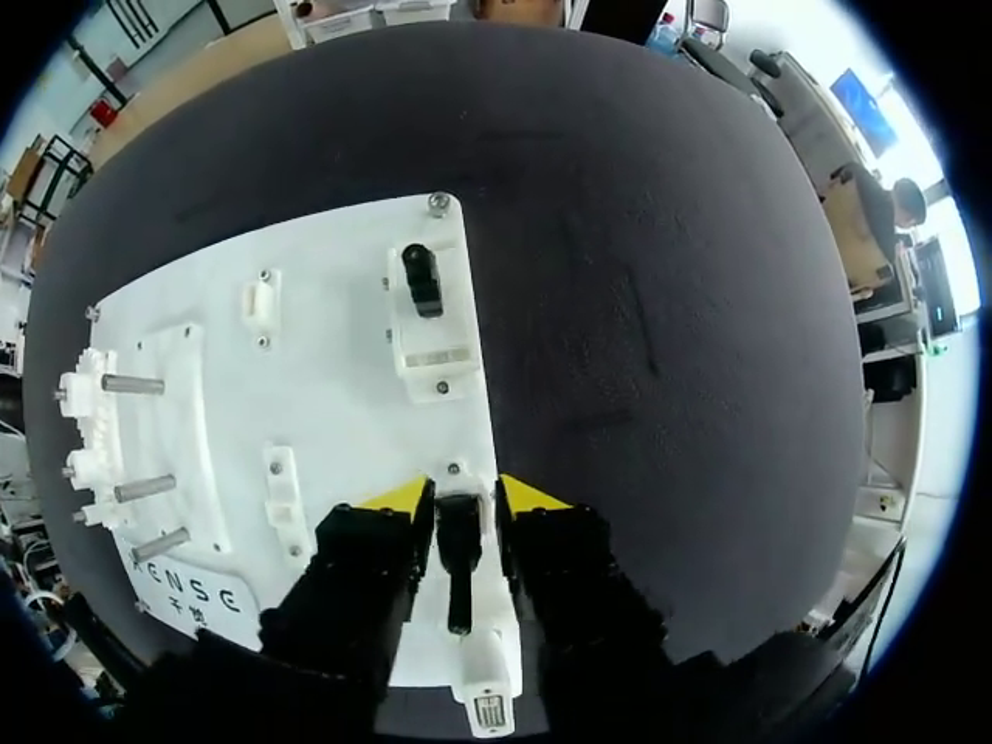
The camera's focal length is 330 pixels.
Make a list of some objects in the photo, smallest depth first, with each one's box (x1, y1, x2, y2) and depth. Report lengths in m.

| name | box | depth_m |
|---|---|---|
| white plastic holder | [386, 197, 484, 405] | 0.111 |
| white plastic holder | [264, 446, 316, 570] | 0.115 |
| white plastic board | [91, 195, 522, 694] | 0.126 |

